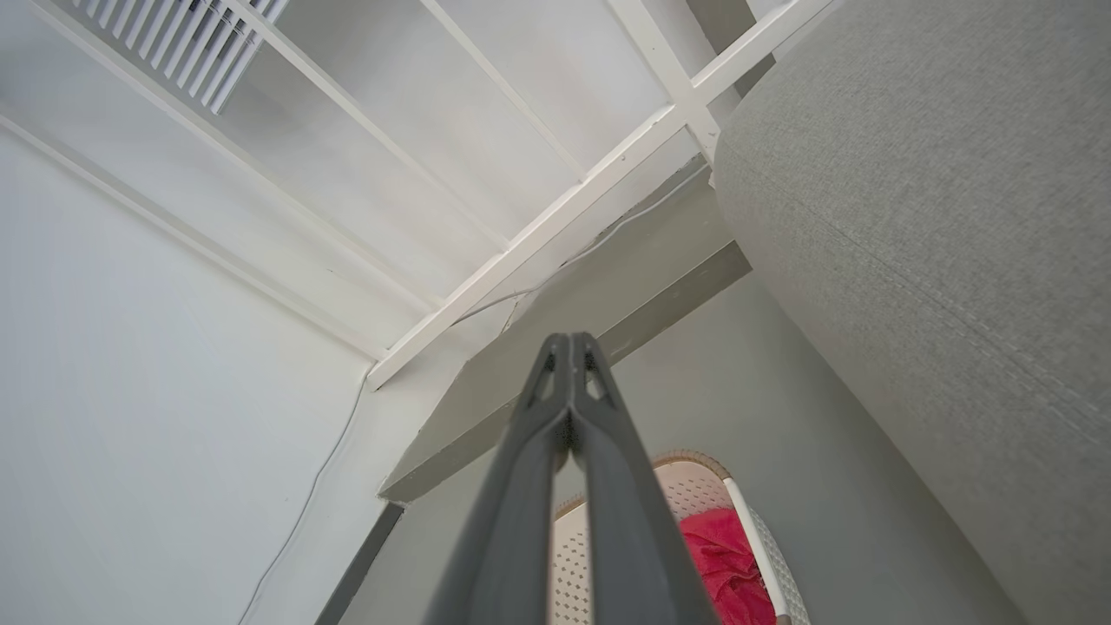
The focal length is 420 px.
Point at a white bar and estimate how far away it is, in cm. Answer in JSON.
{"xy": [661, 127], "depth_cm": 68.3}
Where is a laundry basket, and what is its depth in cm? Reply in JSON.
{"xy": [696, 483], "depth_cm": 44.3}
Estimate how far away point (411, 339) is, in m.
0.890
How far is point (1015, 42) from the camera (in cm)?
18.7
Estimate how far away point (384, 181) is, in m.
0.943
